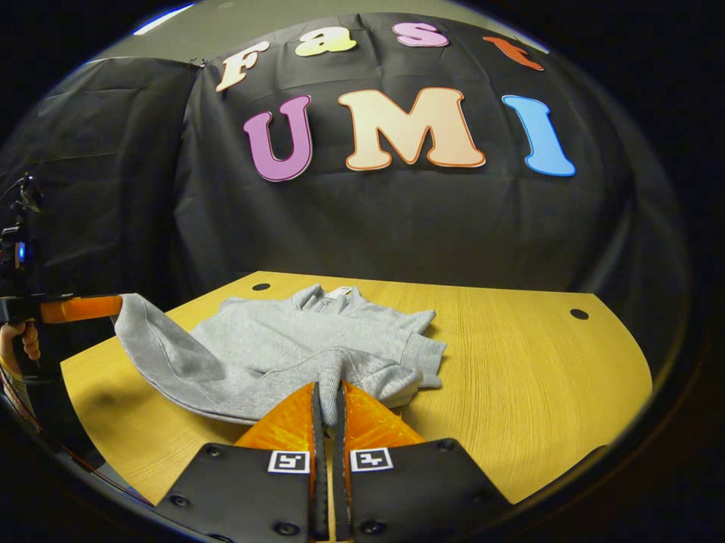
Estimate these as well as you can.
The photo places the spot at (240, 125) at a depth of 0.658m.
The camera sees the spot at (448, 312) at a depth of 0.483m.
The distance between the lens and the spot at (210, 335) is 0.348m.
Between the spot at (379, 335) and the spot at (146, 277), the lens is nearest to the spot at (379, 335).
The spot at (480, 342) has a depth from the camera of 0.357m.
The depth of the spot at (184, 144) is 0.725m.
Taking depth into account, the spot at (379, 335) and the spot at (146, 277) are 0.966m apart.
